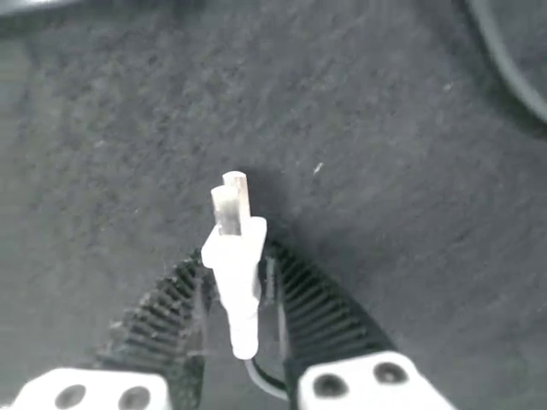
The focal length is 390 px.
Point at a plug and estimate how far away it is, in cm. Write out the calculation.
Location: (232, 243)
Opposite edges: (203, 262), (257, 266)
Size in pixels = sqrt((257 - 203)**2 + (266 - 262)**2) = 54 px
Actual size ~ 1.5 cm
Distance = focal length * actual size / size in pixels = 390 * 1.5 / 54 = 10.8 cm
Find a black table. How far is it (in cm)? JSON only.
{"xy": [410, 128], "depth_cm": 10.8}
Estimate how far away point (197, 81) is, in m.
0.102
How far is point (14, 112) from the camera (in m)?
0.105
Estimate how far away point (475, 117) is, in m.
0.107
